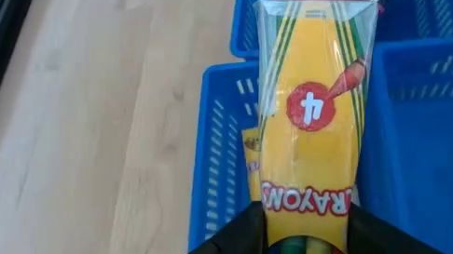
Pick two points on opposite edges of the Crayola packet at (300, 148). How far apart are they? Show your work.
Actual size ≈ 2.9 cm
Opposite edges: (260, 148), (359, 149)
Size in the image = √((359 - 260)² + (149 - 148)²) = 99 px
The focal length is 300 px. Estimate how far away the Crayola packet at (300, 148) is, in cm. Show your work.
Distance = focal length · actual size / size in the image = 300 · 2.9 / 99 = 8.8 cm
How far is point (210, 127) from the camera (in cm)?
18.8
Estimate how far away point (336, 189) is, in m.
0.086
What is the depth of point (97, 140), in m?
0.260
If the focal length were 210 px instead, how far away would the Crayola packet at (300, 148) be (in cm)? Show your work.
Distance = focal length · actual size / size in the image = 210 · 2.9 / 99 = 6.2 cm
